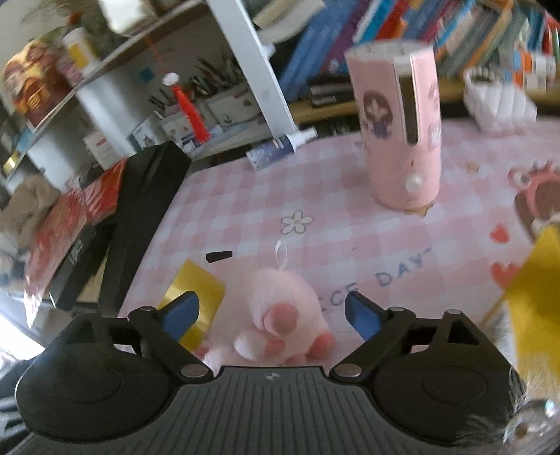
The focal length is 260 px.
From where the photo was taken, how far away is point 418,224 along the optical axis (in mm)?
238

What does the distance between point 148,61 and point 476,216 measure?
825 millimetres

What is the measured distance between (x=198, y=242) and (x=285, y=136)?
0.681 feet

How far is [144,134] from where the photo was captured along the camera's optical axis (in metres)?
0.599

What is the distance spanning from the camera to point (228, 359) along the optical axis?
164 millimetres

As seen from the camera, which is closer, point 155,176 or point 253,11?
point 253,11

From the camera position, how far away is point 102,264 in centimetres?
38.2

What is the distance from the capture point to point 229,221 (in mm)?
352

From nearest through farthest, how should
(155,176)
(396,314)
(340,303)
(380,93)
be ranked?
1. (396,314)
2. (380,93)
3. (340,303)
4. (155,176)

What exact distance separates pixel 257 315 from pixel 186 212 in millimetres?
297

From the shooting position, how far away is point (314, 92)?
396 mm

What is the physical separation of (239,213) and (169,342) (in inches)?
11.39

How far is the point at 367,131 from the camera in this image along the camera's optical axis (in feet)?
0.719

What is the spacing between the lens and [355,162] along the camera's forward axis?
336mm

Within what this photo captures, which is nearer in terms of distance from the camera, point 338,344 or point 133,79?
point 338,344

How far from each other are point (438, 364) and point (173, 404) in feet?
0.212

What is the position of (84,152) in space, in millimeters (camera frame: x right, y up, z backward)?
(-721, 314, -794)

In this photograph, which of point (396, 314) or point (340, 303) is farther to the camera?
point (340, 303)

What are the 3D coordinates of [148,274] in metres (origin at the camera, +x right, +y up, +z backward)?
(-0.173, -0.058, -0.342)

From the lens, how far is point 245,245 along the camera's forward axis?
309 mm

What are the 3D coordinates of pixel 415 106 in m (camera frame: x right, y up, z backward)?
(0.114, 0.099, -0.165)

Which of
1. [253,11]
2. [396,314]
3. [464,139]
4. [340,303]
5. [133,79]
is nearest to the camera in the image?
[396,314]

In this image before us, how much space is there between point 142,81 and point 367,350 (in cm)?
84.5
